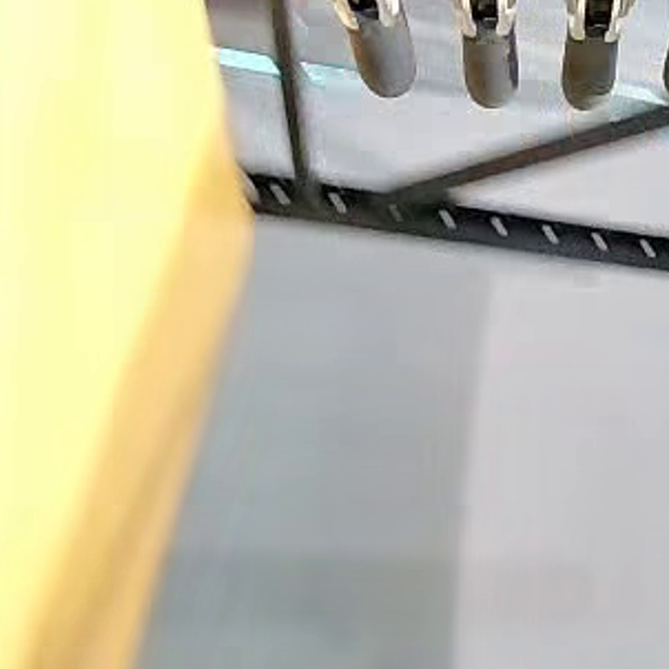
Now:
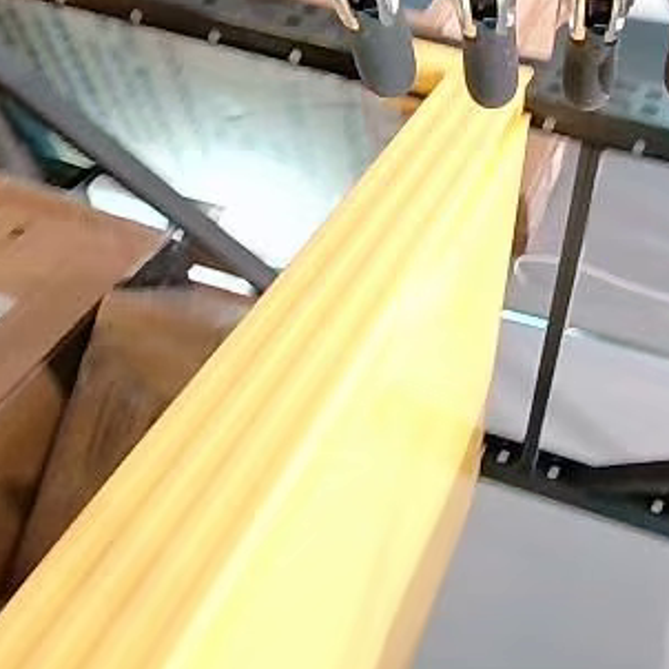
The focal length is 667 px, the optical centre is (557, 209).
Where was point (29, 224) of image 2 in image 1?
out of view
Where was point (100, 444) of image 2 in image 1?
out of view
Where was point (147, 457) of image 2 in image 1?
out of view
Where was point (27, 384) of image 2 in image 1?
out of view
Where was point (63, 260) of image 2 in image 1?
out of view
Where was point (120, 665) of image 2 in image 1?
out of view
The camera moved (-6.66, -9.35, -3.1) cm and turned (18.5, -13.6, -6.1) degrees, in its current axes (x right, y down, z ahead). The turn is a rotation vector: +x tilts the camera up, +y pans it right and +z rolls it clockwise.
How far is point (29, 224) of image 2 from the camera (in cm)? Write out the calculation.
In image 1: out of view, so can't triangulate
Depth: about 46.6 cm
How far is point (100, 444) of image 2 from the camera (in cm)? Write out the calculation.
In image 1: out of view, so can't triangulate
Depth: about 41.5 cm
